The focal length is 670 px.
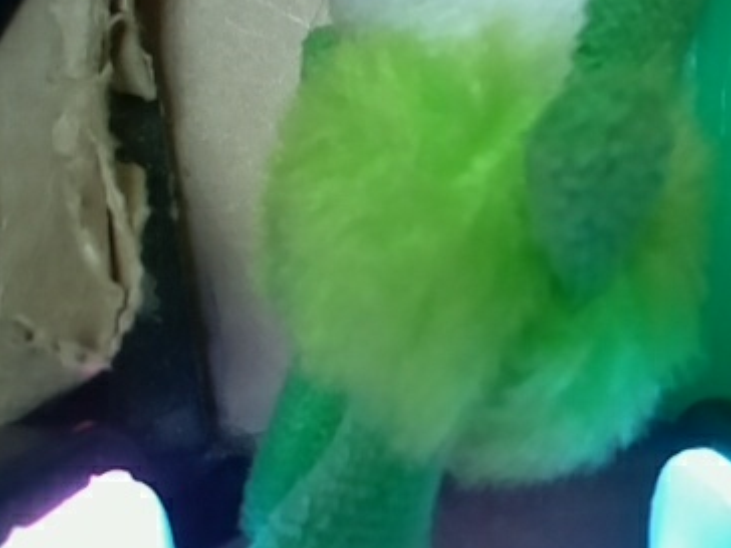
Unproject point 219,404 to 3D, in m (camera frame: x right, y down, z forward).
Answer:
(-0.018, 0.016, 0.082)

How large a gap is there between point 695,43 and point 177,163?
0.061 m

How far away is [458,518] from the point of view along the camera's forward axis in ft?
0.258

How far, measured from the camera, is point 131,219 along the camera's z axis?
7.2cm

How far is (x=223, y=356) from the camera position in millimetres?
82

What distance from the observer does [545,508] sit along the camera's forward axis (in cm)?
7.7

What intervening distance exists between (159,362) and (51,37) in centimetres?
4.2

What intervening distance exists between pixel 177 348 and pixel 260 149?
0.026 meters

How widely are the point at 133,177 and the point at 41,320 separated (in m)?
0.020

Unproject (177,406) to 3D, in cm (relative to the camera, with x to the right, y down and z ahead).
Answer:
(-2.3, 1.6, 8.1)

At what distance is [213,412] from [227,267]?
18 millimetres

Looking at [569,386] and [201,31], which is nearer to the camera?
[569,386]

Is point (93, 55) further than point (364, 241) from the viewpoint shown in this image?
Yes

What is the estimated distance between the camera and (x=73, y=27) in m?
0.074

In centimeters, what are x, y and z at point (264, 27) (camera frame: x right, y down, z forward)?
(-1.3, -3.0, 8.0)

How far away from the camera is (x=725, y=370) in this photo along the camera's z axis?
0.222ft

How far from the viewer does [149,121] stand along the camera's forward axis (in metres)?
0.078

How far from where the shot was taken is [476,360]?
4.7cm

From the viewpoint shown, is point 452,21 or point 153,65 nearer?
point 452,21

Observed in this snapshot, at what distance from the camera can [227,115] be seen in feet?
0.266

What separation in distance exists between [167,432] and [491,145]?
0.055m
